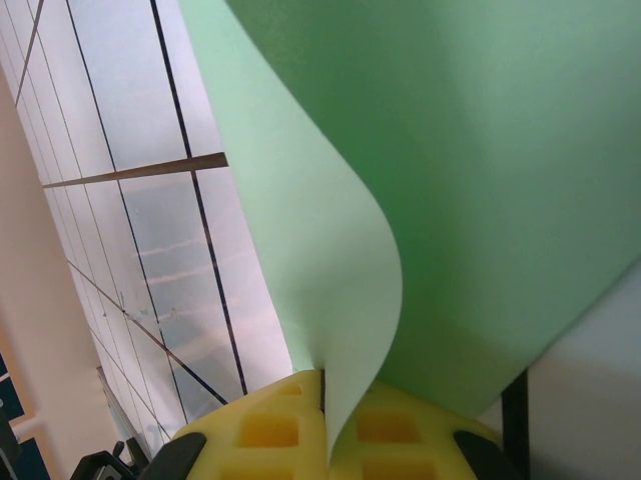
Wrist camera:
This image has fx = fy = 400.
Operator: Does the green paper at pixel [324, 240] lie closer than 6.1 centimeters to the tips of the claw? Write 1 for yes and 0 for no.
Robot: 1
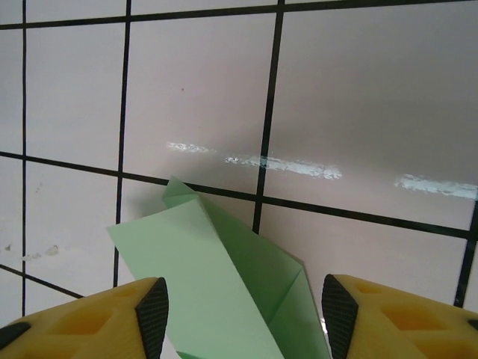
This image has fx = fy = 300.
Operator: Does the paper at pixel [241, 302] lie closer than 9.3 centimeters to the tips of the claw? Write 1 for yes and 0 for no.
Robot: 1
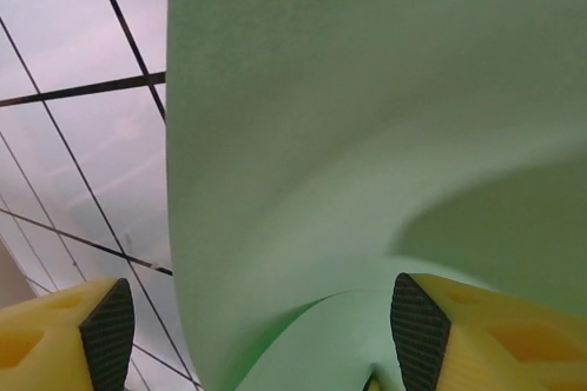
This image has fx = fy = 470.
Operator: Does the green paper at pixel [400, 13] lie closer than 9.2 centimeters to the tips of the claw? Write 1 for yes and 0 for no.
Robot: 1
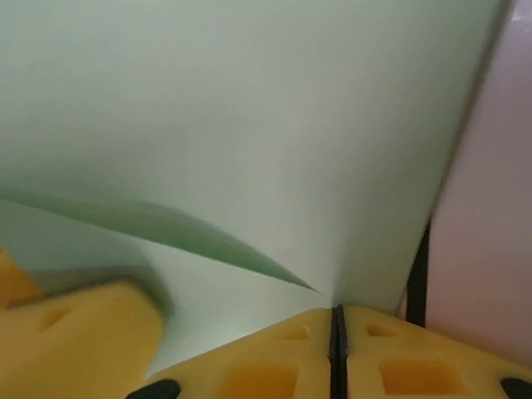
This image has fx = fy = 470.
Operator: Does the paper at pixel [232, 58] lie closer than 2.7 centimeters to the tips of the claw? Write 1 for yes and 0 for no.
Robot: 0
